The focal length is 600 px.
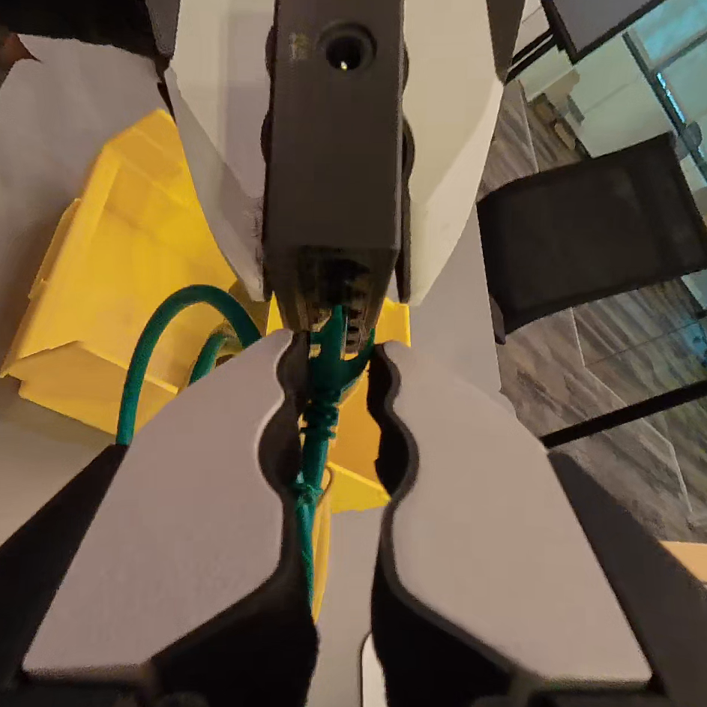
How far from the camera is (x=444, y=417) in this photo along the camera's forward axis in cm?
10.0

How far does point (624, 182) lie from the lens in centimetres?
143.2

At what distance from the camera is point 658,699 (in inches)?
2.36

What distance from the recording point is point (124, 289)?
1.558 feet

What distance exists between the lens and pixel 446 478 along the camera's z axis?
0.087 m

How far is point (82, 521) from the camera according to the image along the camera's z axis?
77mm

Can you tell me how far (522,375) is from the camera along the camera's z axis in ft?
9.246

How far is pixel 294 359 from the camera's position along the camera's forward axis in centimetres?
11.7
